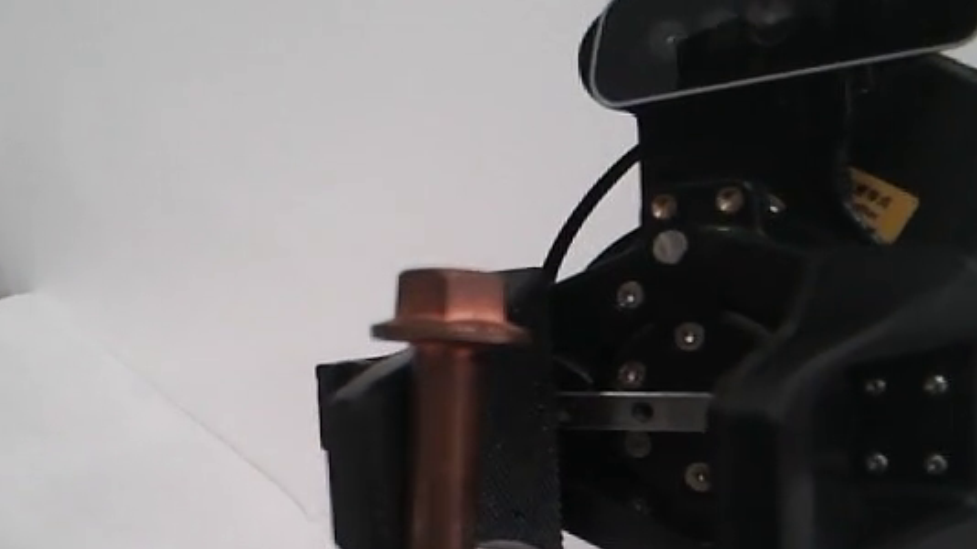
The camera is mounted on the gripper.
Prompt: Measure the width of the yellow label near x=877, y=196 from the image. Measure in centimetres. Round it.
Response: 1 centimetre

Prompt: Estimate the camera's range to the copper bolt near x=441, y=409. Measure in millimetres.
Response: 109 millimetres

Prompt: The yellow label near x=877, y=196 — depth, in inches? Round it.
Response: 6 inches

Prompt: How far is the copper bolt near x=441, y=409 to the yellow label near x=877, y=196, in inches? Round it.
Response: 4 inches

